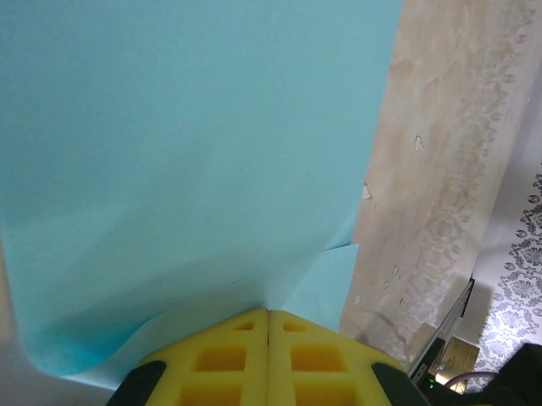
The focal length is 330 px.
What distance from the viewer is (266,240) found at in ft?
0.281

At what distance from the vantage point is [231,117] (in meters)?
0.068

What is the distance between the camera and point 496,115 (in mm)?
301

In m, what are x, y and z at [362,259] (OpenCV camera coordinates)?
(0.041, 0.023, 0.143)

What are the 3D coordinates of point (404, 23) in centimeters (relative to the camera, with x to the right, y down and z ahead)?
(4.7, -6.2, 11.1)

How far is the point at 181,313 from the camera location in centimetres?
7.1

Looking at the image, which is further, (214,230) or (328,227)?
(328,227)

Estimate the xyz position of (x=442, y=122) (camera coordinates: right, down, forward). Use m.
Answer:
(0.094, -0.045, 0.176)

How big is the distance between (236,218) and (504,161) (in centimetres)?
50.8

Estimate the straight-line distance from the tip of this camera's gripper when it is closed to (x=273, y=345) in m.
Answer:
0.024

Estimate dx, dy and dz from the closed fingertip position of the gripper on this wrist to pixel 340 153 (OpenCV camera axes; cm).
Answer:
(2.3, -5.1, 1.0)

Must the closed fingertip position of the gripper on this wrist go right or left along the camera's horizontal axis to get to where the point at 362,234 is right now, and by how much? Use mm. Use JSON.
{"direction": "right", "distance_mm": 38}

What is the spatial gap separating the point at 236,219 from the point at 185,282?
18 millimetres

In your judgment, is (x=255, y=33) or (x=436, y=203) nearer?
(x=255, y=33)

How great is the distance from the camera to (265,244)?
0.283 ft

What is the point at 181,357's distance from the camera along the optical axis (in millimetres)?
66

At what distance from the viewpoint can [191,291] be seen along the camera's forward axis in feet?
0.233

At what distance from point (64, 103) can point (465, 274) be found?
1.777ft

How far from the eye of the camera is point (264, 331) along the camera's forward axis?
7.7cm

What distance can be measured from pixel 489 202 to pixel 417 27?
426 millimetres

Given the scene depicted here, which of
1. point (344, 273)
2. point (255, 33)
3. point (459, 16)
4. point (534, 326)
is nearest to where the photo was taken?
point (255, 33)

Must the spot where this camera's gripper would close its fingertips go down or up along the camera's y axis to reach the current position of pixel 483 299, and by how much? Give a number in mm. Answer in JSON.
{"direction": "down", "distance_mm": 132}

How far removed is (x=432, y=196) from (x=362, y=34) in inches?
5.49

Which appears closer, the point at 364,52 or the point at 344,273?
the point at 364,52

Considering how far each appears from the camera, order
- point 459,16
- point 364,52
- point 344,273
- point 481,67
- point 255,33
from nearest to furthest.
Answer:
point 255,33, point 364,52, point 344,273, point 459,16, point 481,67

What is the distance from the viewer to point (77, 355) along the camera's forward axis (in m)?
0.056
